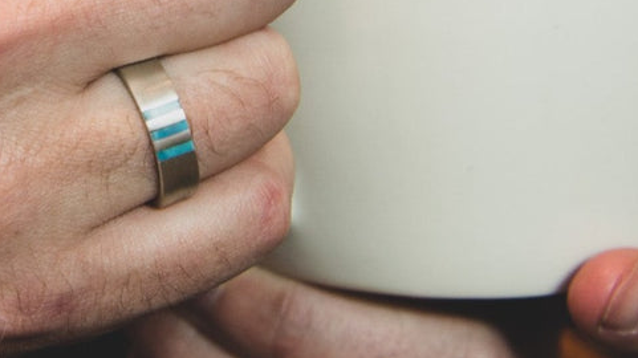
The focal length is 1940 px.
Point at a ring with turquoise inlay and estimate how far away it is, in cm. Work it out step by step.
Location: (163, 129)
Edges: (143, 61), (185, 196)
Size in pixels = √((185 − 143)² + (196 − 61)²) = 141 px
Physical size ≈ 2.1 cm
Depth = focal length × physical size / size in pixels = 1940 × 2.1 / 141 = 28.9 cm
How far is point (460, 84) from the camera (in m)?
0.279
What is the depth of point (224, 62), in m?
0.284
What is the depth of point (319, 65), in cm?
29.1
